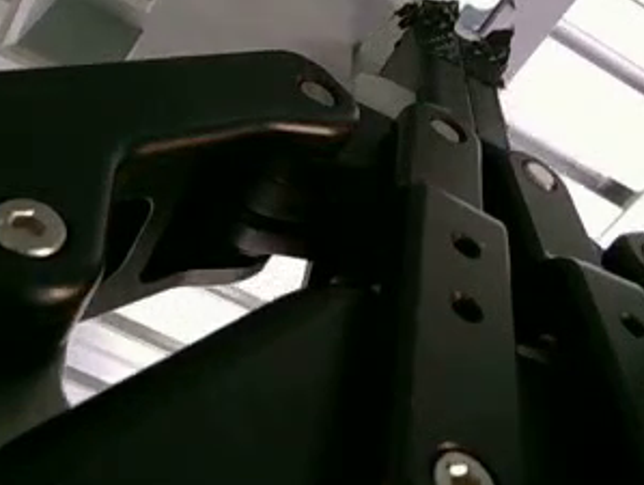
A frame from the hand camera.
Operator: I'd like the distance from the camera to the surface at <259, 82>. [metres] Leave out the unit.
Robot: 0.109
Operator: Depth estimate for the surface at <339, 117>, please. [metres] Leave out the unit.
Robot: 0.112
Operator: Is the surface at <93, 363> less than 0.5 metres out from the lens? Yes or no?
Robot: yes
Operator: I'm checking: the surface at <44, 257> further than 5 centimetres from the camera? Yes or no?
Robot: yes
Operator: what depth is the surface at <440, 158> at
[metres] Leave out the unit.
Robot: 0.112
